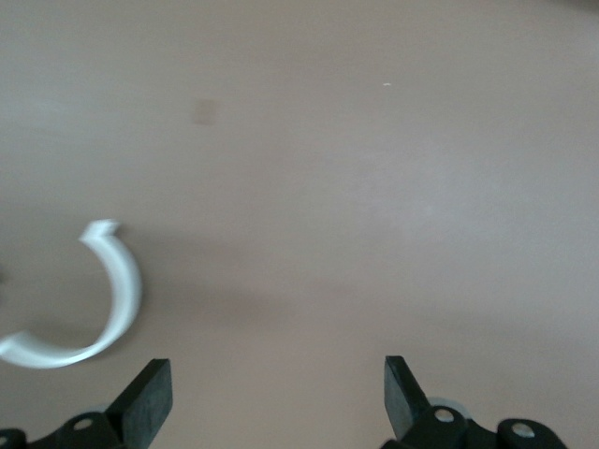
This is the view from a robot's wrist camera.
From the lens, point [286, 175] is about 427 millimeters away.
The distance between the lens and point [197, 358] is 432 millimeters.
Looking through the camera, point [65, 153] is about 409 millimeters away.
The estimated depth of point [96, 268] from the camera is 419 millimeters.
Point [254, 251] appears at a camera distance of 429 millimeters.
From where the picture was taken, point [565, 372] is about 463 millimeters away.
